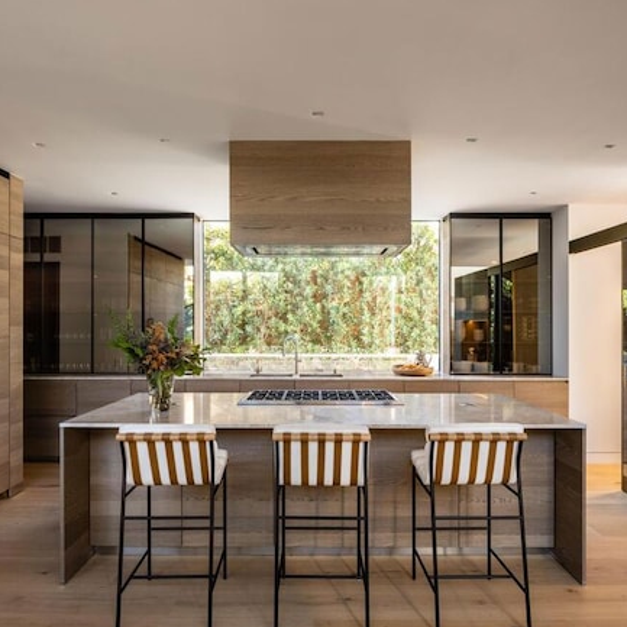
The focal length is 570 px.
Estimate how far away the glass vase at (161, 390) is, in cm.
359.0
